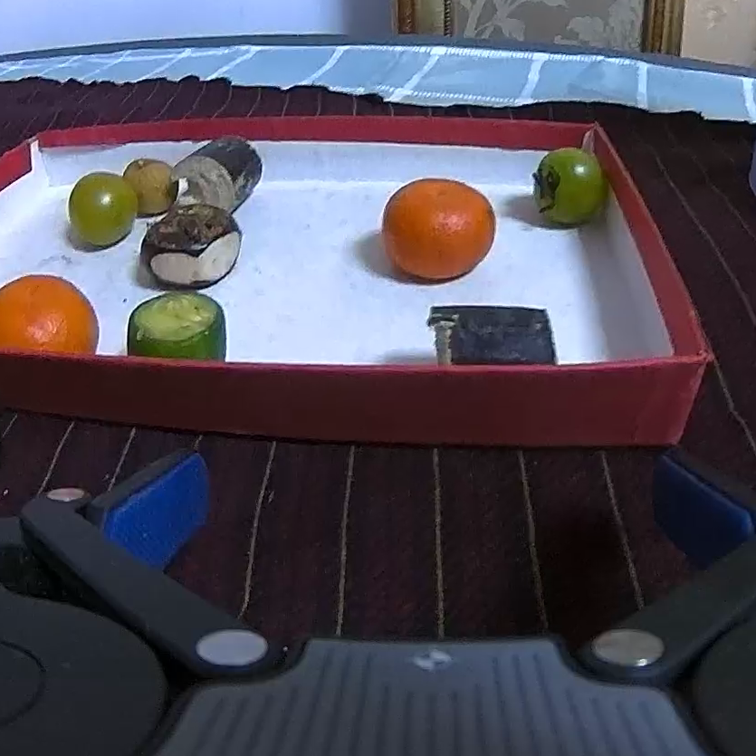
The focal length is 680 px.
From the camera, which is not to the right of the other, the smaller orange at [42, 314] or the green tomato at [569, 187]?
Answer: The smaller orange
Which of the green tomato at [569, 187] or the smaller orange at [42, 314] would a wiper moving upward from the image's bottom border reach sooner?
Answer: The smaller orange
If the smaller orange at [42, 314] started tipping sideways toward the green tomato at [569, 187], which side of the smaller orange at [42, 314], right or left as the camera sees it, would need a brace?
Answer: Right
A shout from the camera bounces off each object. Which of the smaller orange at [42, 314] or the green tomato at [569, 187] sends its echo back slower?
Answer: The green tomato
